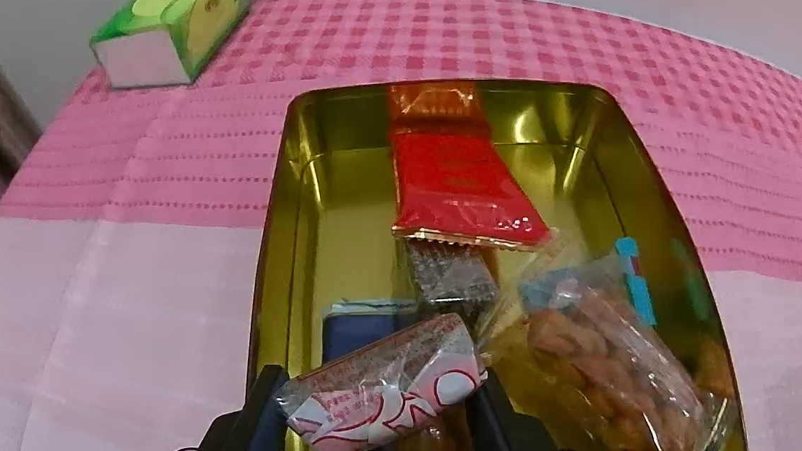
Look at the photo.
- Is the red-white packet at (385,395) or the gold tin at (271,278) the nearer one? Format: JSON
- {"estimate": "red-white packet"}
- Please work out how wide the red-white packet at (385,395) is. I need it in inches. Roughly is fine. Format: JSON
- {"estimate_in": 1}
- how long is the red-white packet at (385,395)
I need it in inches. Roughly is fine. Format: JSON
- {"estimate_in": 2}
